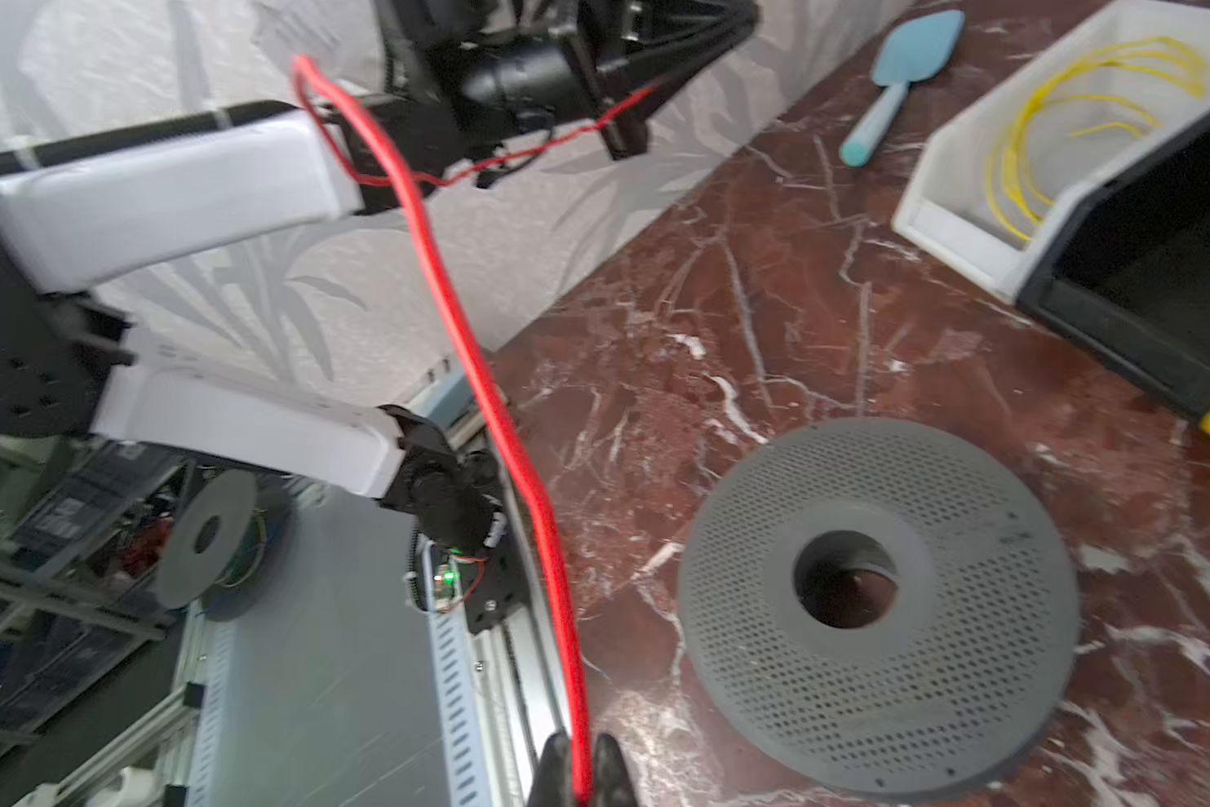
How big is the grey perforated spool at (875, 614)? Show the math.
Physical size ~ 19.4 cm
Edges: (816, 779), (942, 432)
Apparent size = sqrt((942 - 816)**2 + (779 - 432)**2) = 369 px
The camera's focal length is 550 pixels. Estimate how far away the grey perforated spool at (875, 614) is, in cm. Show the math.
Distance = focal length * physical size / apparent size = 550 * 19.4 / 369 = 28.9 cm
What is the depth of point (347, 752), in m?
0.539
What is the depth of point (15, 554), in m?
2.182
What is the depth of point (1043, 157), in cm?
42.9
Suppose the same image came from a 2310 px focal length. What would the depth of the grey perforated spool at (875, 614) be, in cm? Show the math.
Distance = focal length * physical size / apparent size = 2310 * 19.4 / 369 = 121.4 cm
